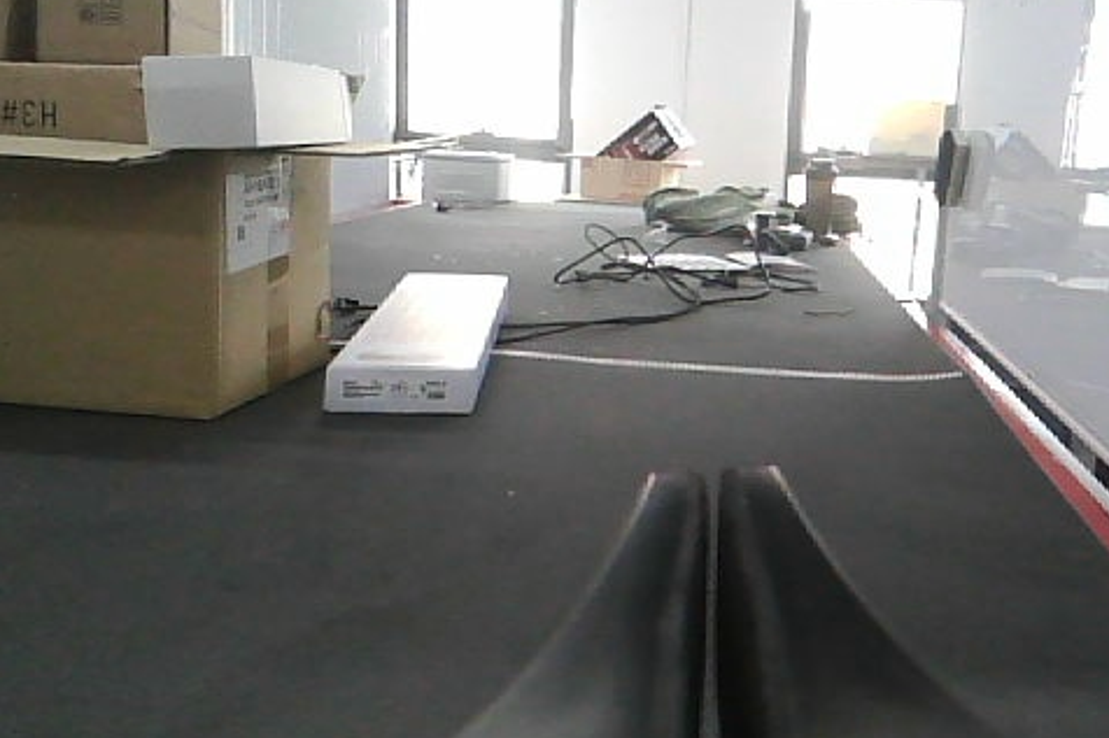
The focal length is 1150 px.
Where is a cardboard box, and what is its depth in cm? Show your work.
Position in the image: (159, 287)
Edge pixels: (144, 166), (144, 413)
Size in pixels = 413 - 166 = 247 px
Real size ≈ 22.3 cm
Distance = focal length · real size / size in pixels = 1150 · 22.3 / 247 = 103.8 cm
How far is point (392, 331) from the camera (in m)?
1.230
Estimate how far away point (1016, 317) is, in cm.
134.6
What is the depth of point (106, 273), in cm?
102.1
